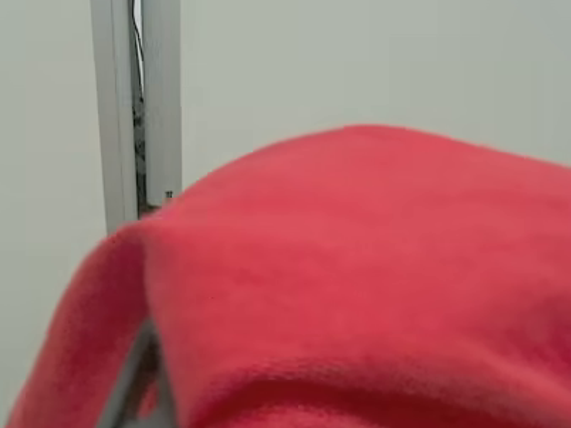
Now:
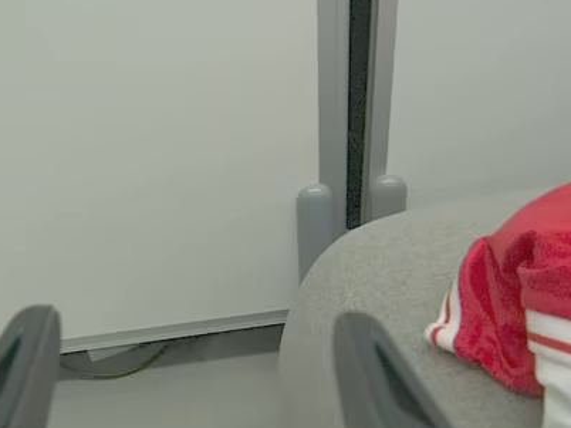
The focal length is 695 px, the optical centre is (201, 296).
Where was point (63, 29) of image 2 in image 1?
out of view
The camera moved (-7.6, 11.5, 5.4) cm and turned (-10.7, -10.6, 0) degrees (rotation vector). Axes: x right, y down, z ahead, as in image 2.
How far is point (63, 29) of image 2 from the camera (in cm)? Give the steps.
In image 1: out of view, so can't triangulate
Depth by eye ≈ 63.8 cm
